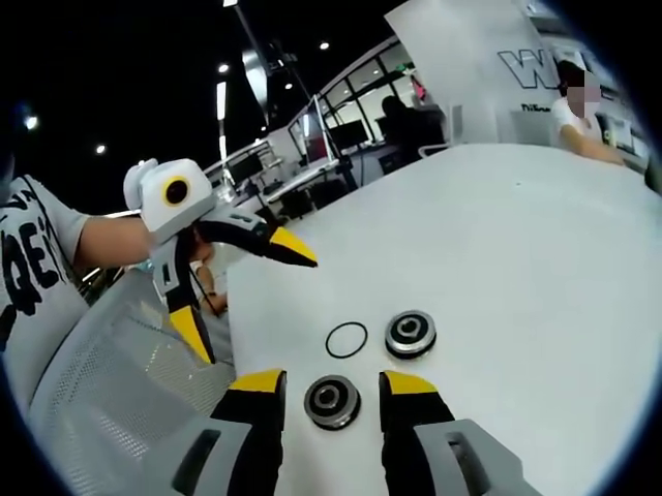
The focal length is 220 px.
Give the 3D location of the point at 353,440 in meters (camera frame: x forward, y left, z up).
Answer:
(0.118, -0.015, -0.125)

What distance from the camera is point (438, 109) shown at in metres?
1.661

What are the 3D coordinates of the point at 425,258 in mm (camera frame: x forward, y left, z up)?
(261, -118, 7)

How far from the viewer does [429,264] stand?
249 millimetres

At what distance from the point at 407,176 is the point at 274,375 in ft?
2.218

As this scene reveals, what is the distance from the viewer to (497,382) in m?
0.105

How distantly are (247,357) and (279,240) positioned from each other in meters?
0.151

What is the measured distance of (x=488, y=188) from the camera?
352 mm

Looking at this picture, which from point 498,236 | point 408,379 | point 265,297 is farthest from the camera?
point 265,297

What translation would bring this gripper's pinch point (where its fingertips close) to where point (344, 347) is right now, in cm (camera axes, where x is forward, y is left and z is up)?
(7.2, -0.8, -1.8)

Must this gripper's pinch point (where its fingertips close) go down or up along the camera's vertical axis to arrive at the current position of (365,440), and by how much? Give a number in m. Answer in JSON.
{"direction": "down", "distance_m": 0.061}

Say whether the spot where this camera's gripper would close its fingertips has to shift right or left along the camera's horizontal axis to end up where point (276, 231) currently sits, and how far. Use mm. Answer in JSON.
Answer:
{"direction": "left", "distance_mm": 56}

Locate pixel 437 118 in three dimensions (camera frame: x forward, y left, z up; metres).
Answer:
(1.731, -1.095, 1.533)

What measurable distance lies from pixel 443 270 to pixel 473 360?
12.0 cm

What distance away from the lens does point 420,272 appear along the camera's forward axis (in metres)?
0.243

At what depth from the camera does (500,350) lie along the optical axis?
0.404 ft

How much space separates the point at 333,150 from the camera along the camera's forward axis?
64.3 cm

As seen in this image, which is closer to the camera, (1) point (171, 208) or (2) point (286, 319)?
(1) point (171, 208)

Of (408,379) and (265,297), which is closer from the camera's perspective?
(408,379)

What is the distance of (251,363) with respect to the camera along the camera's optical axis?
223 millimetres

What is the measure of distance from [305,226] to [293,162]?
4.441 meters

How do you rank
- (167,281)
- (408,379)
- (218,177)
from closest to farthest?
1. (408,379)
2. (167,281)
3. (218,177)

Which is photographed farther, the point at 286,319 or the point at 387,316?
the point at 286,319

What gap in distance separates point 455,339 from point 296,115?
5153 millimetres

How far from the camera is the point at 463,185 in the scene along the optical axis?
1.338ft

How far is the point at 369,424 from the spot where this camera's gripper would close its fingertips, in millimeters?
58

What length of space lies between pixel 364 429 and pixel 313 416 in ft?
0.124
